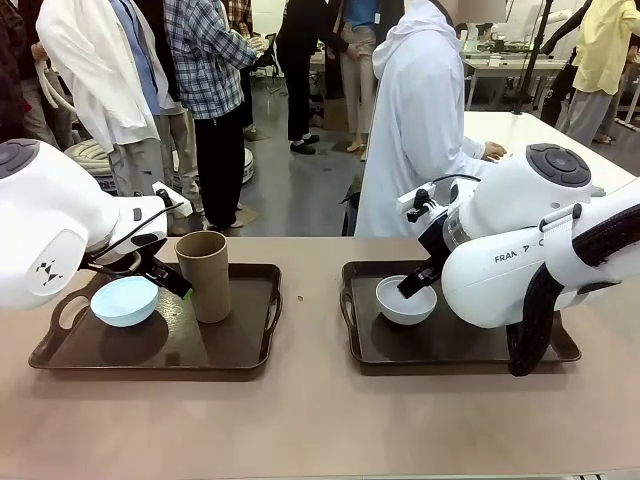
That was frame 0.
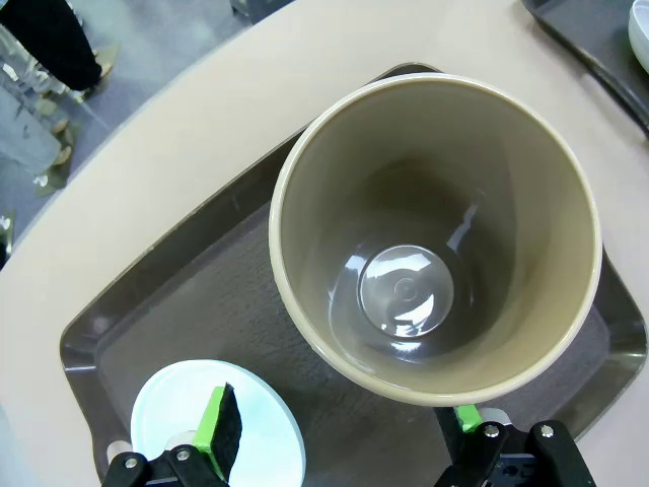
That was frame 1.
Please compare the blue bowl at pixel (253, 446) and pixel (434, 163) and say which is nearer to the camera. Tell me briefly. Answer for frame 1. Closer: pixel (434, 163)
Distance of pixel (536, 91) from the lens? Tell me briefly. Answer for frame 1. About 27.2 cm.
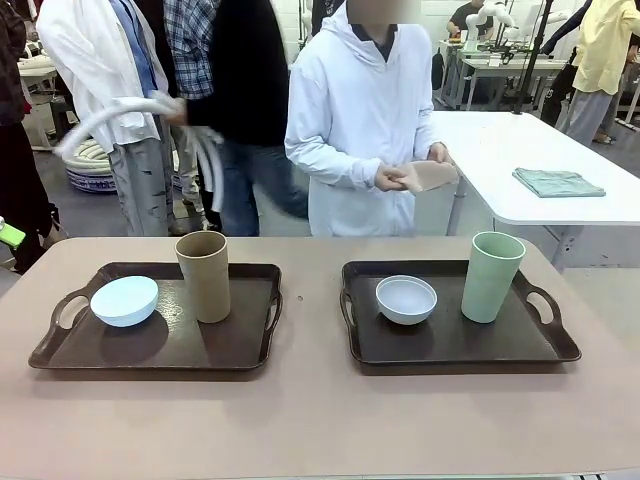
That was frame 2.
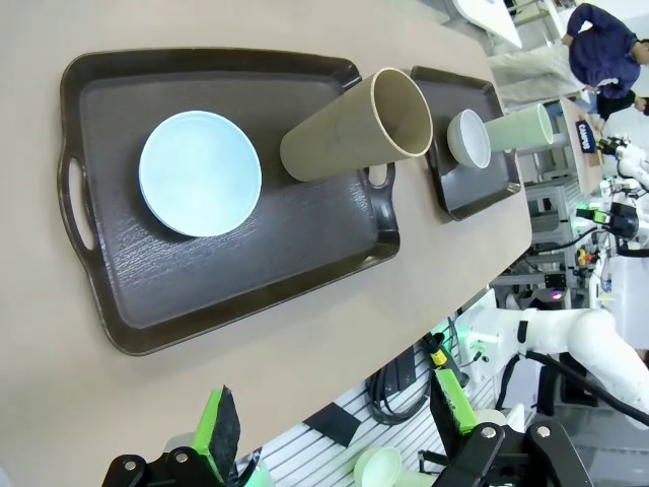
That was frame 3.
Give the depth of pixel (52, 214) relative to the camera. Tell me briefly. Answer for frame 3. Roughly 26.9 cm.
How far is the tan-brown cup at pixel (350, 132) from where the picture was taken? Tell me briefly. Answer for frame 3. 33.2 cm.
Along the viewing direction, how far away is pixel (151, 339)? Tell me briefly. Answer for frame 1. Estimated at 25.5 cm.
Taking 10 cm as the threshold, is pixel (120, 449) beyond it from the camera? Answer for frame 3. Yep.
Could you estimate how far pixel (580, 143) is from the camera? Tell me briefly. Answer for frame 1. Estimated at 25.9 cm.
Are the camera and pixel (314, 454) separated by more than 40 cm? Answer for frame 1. Nope.
